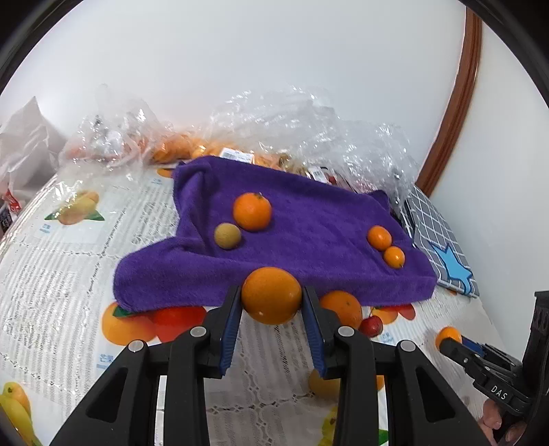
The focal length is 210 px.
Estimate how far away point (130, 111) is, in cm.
22.4
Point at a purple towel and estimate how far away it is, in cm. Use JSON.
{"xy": [302, 219], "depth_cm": 29.2}
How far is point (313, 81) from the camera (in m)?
0.37
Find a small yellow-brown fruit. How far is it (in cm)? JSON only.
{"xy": [226, 235], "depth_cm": 19.2}
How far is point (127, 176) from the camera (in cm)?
23.4
